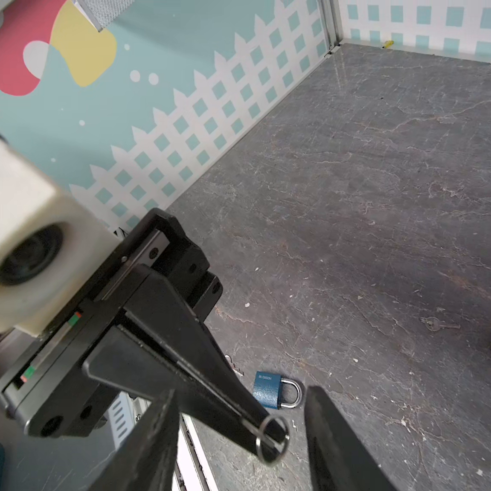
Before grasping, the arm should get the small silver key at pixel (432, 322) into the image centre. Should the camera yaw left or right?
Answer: Right
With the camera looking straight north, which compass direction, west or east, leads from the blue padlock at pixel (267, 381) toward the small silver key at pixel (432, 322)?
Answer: East
